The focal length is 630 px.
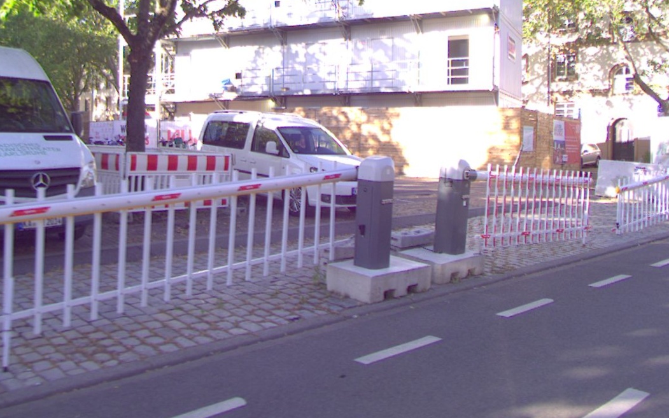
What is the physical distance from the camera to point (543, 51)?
4466cm

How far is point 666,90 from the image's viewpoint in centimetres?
3991

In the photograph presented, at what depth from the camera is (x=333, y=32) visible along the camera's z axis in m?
26.1

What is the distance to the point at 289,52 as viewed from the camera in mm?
27008

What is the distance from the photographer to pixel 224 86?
1102 inches

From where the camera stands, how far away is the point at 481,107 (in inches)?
890

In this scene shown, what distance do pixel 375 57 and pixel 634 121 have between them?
2336cm

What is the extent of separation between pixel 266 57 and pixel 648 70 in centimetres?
2017

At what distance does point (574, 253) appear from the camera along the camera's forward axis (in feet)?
31.8

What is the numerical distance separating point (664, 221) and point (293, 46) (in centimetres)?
1701

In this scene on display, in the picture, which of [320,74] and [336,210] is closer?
[336,210]

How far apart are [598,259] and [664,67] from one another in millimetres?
35664

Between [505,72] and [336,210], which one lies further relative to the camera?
[505,72]

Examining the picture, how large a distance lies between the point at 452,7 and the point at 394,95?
4.01 metres

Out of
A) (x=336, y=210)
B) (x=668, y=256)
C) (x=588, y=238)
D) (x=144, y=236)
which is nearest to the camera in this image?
(x=336, y=210)

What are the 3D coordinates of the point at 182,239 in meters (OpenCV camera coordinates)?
(-2.11, 0.40, 8.62)

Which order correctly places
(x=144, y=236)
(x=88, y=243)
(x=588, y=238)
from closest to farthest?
1. (x=88, y=243)
2. (x=144, y=236)
3. (x=588, y=238)

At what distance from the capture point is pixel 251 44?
2772cm

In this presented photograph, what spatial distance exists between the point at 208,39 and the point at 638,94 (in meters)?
27.4

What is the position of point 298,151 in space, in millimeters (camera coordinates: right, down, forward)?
(-782, -1177, 13302)

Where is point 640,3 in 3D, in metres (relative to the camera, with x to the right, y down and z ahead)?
(16.55, -10.84, 35.67)

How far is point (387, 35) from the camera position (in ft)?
82.9

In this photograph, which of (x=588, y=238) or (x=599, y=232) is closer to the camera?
(x=588, y=238)
